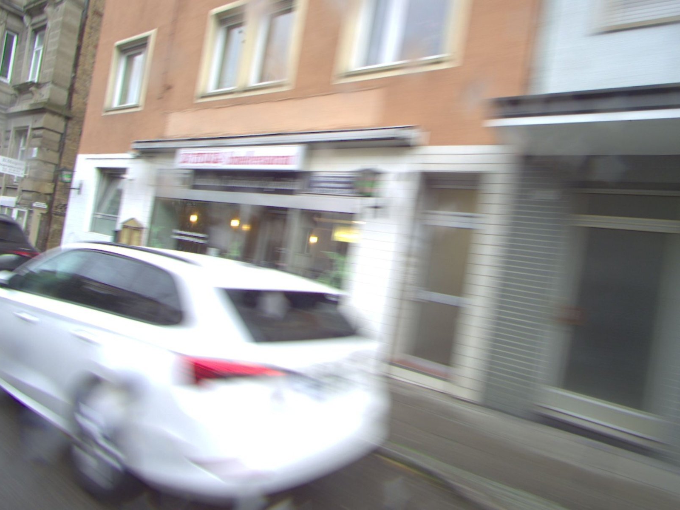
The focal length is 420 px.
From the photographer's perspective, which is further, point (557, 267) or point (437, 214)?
point (437, 214)

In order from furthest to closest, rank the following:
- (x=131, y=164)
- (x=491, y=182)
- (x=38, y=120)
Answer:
(x=38, y=120) > (x=131, y=164) > (x=491, y=182)

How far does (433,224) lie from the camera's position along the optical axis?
617cm

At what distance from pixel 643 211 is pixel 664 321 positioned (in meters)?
1.15

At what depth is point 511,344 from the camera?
4767 millimetres

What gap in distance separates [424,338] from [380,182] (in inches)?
86.8

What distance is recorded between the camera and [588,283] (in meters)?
4.62

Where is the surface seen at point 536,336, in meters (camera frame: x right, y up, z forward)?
(2.24, -0.89, 4.62)

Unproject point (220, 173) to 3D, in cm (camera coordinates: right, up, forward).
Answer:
(-234, 155, 850)

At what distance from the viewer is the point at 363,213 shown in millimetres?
6273

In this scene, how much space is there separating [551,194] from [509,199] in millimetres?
463

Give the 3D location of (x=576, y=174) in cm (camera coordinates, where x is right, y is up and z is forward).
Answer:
(265, 88, 458)

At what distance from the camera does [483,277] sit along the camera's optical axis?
5.05 m

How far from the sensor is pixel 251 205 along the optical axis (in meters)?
8.09

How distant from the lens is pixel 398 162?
6030 mm

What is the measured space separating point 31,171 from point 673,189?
1735cm

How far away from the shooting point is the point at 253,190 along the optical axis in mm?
7815

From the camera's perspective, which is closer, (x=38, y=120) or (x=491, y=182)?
(x=491, y=182)

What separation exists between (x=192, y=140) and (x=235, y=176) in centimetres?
136

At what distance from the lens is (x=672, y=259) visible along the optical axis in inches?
165

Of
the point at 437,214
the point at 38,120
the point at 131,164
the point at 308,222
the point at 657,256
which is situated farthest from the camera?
the point at 38,120

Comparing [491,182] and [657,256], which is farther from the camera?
[491,182]

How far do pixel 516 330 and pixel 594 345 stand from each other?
83 centimetres
